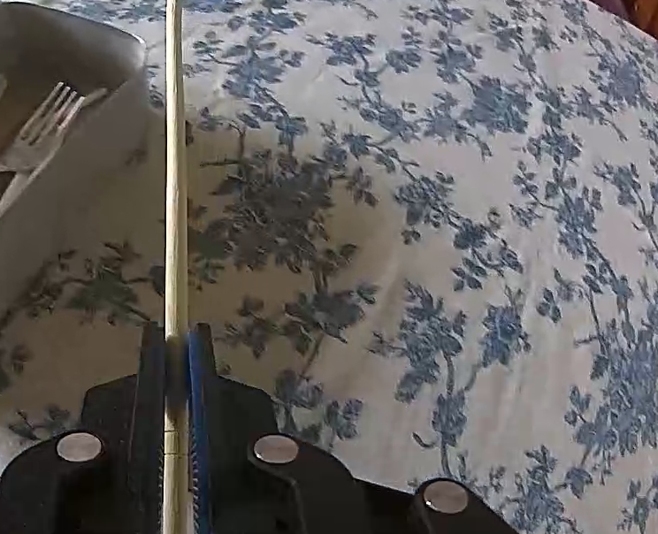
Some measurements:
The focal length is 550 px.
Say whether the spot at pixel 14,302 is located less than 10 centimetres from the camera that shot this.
No.

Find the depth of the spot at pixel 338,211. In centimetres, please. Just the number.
28.9

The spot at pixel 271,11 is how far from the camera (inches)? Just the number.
14.9

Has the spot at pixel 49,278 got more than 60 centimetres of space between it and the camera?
No.

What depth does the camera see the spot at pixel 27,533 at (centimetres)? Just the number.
5.7

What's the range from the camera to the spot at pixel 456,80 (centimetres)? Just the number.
37.6

